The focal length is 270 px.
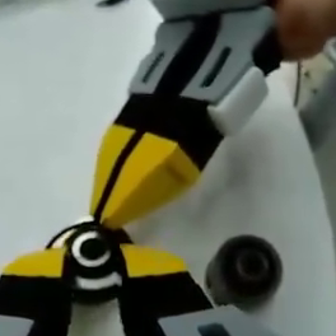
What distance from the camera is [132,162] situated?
118 mm

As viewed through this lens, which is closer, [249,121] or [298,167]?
[298,167]

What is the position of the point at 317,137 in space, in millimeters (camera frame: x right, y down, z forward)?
(172, -25, 273)

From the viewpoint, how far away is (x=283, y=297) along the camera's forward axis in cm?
14.2

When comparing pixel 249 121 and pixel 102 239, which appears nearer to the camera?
pixel 102 239

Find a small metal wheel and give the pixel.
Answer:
(91,253)

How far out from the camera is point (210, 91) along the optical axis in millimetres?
114

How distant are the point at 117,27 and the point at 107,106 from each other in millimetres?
247

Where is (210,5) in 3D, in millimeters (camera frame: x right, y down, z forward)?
(29, -88, 132)

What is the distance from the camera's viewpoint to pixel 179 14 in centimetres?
15.0

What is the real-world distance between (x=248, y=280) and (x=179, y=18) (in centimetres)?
15.7

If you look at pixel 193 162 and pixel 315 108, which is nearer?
pixel 193 162

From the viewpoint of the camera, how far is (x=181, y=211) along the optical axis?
176 mm

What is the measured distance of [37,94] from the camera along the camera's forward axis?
243 millimetres

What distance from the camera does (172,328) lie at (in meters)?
0.061

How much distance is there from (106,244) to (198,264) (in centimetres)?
5.6

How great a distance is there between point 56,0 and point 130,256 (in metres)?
0.702

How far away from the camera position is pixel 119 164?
12.8cm
